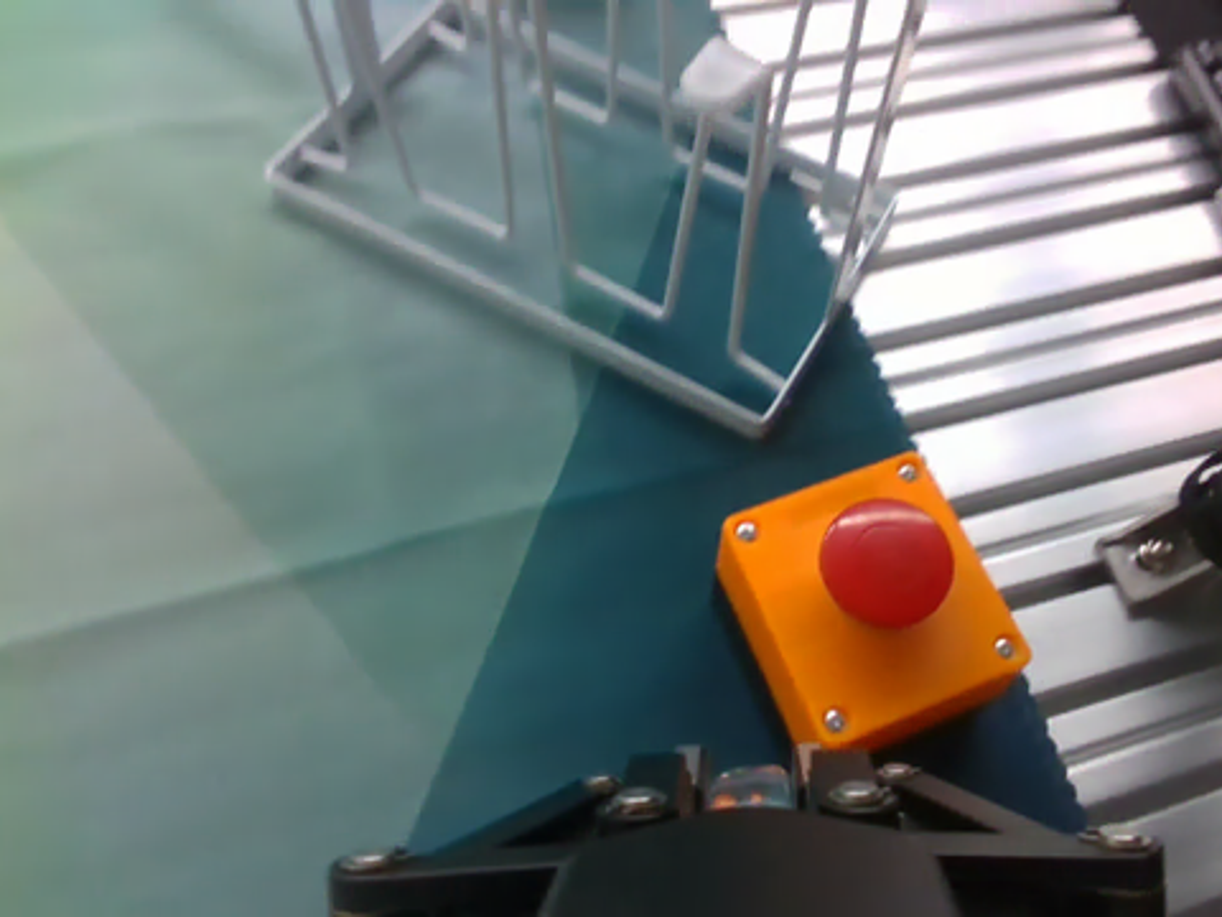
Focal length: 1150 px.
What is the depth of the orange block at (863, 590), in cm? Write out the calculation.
Real size: about 8.1 cm
Endpoints: (815, 484), (924, 726)
Apparent size = sqrt((924 - 815)^2 + (726 - 484)^2) = 265 px
Depth = focal length * real size / apparent size = 1150 * 8.1 / 265 = 35.2 cm
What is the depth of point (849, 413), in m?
0.46
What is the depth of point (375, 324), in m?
0.45
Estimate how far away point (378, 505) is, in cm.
41.8
